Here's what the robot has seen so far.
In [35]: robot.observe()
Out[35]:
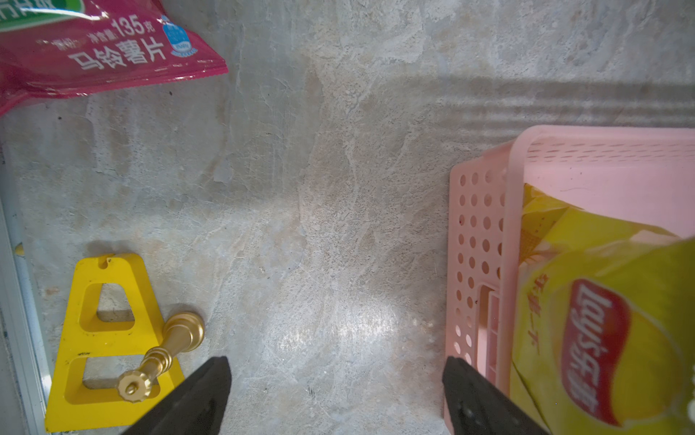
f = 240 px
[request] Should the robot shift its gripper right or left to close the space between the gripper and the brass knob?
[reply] Left.
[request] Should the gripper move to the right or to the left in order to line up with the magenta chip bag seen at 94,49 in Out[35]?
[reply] Left.
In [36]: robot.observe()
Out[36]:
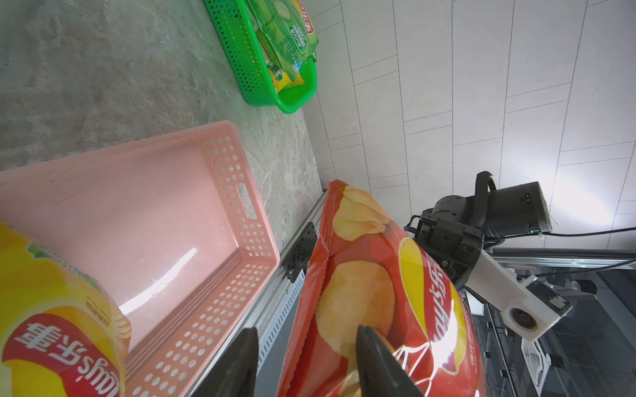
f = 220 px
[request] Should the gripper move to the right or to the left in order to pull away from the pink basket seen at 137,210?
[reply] Right.
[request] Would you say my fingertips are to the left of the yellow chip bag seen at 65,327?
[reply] No.
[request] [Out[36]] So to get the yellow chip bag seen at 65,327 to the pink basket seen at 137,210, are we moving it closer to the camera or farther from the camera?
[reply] Farther.
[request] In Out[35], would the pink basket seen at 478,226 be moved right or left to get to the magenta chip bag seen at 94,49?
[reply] Left.
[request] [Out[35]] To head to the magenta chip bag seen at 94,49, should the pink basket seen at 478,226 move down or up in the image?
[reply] Up.
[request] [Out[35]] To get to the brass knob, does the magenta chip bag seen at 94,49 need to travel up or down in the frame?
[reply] Down.
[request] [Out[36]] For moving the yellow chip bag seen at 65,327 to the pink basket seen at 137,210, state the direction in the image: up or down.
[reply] Up.
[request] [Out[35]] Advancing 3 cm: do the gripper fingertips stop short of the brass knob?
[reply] Yes.
